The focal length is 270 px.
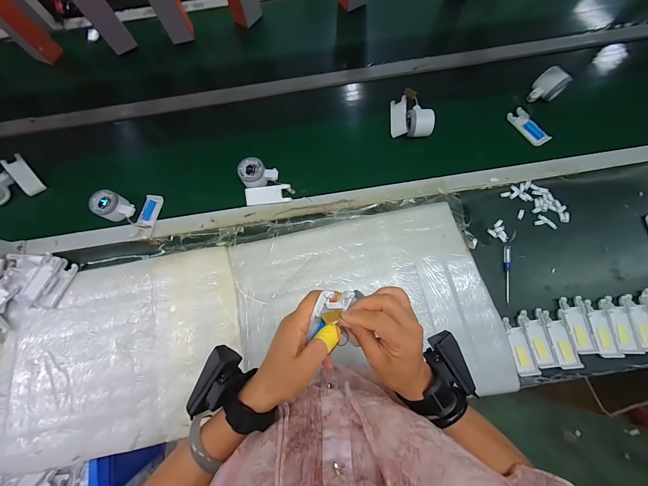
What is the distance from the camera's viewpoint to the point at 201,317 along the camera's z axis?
1.819 feet

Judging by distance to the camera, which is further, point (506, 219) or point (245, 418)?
point (506, 219)

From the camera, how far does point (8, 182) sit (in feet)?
2.130

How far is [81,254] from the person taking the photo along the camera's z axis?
59.9 cm

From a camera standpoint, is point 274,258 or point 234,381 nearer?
point 234,381

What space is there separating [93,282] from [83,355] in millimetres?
145

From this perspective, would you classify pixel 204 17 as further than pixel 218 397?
Yes

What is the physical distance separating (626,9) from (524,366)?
54.21 inches

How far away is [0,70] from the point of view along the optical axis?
857mm

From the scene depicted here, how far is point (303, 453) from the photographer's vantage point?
0.241 meters

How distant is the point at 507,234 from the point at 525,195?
10.4 cm

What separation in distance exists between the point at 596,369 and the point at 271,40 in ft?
3.658

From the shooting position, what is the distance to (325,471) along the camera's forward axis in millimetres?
231

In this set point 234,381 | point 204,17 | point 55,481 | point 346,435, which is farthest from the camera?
point 204,17

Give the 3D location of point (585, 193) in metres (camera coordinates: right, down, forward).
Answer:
(0.562, -0.106, 0.590)

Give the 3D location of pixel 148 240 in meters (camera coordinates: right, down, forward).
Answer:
(-0.391, -0.005, 0.612)

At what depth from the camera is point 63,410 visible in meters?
0.521

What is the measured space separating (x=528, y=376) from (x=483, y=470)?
1.288 feet

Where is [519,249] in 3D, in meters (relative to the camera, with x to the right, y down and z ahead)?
(0.412, 0.014, 0.578)

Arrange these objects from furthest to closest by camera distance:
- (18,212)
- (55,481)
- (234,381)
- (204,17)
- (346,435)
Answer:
(204,17) → (18,212) → (55,481) → (234,381) → (346,435)

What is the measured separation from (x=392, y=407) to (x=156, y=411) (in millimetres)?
460

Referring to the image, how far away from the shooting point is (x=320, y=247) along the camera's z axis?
593mm

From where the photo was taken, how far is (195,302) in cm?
56.4
